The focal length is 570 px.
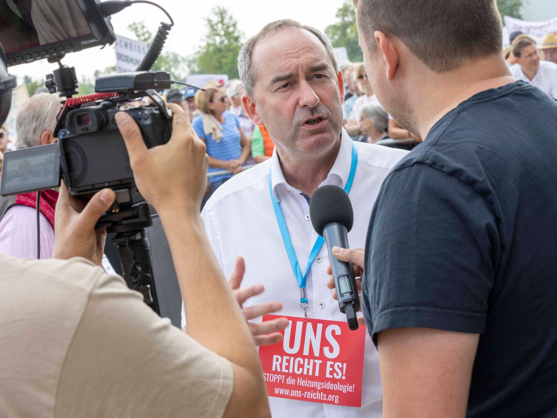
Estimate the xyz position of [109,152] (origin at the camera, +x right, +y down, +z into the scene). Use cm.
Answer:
(-43, -14, 145)

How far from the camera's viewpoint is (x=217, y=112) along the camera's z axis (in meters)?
9.07

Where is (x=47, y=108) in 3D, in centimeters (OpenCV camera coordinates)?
(-132, -57, 330)

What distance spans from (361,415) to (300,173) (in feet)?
3.54

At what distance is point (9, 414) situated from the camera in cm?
99

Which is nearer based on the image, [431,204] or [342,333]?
[431,204]

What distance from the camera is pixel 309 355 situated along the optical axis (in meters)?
2.15

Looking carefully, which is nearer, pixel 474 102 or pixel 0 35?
pixel 474 102

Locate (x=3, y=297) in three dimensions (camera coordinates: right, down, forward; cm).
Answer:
(-48, 16, 101)

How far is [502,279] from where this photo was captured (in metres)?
1.19

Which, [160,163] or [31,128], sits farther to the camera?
[31,128]

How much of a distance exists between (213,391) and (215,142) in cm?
813

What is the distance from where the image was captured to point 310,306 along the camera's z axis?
2.26 m

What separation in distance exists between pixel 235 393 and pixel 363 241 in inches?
51.3

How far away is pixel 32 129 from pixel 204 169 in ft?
7.52

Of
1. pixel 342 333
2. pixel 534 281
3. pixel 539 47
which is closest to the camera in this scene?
pixel 534 281

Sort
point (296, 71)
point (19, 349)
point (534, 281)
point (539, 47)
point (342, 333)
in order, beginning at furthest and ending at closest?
point (539, 47) > point (296, 71) > point (342, 333) > point (534, 281) > point (19, 349)

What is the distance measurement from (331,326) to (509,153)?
1156 millimetres

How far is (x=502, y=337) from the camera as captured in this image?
1.21 m

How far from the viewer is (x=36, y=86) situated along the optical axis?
1662 inches

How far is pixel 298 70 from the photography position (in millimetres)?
2579

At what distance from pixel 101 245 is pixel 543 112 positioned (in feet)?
4.11

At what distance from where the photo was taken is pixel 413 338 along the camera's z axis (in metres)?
1.15
